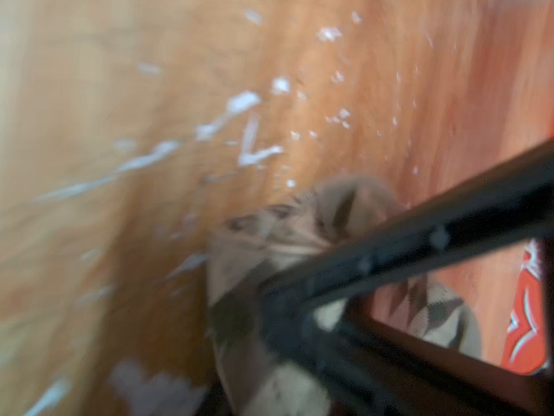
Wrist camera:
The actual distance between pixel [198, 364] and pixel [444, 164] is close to 19 cm.
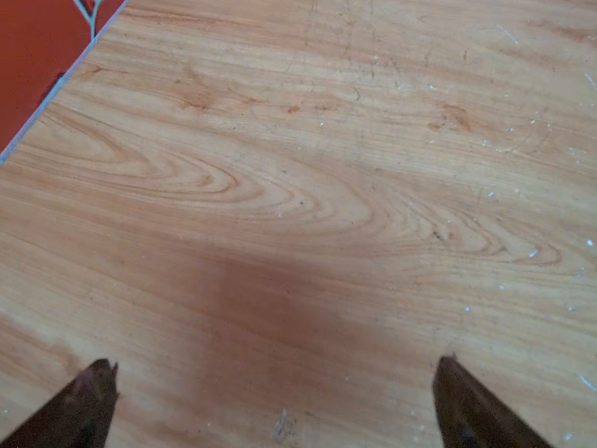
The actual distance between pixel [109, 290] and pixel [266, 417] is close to 10 cm.
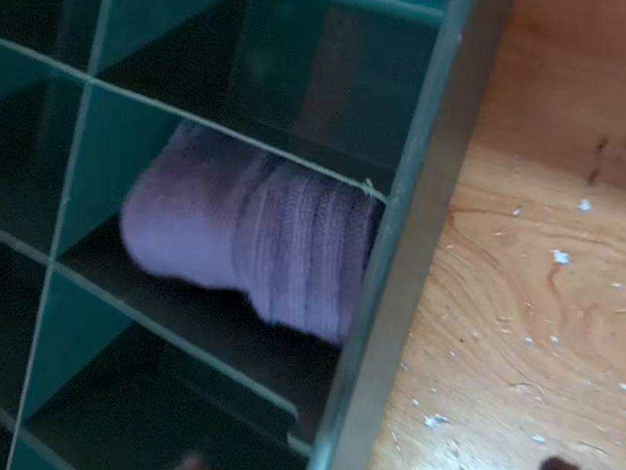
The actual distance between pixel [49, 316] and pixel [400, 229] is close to 14 cm.
